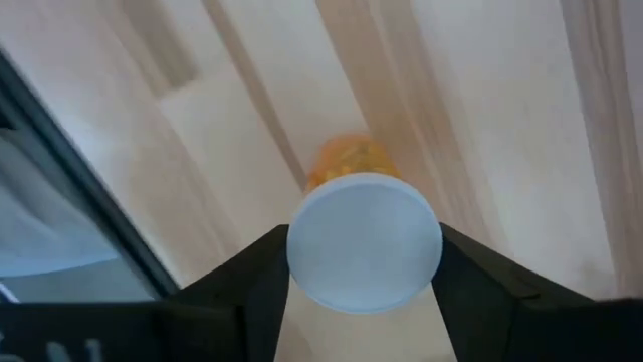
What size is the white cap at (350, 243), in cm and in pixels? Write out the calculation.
Physical size: about 4.3 cm
Endpoints: (287, 243), (441, 243)
Size in the image = 441 - 287 = 154 px
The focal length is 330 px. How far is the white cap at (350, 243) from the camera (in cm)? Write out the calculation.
Distance = focal length * physical size / size in the image = 330 * 4.3 / 154 = 9.2 cm
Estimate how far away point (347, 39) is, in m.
0.140
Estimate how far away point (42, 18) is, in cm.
14.5
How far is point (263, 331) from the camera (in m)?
0.079
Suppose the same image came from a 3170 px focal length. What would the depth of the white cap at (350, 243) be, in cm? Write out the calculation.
Distance = focal length * physical size / size in the image = 3170 * 4.3 / 154 = 88.5 cm
